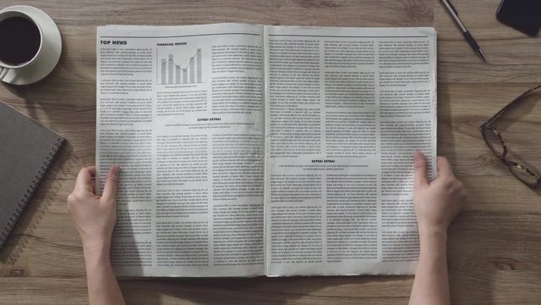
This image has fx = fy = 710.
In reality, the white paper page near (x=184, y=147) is 0.28 m wide.
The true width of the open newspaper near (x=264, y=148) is 0.57 m.
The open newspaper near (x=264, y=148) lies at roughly 1.20 m from the camera.
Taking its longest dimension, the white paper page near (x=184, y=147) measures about 0.42 m.
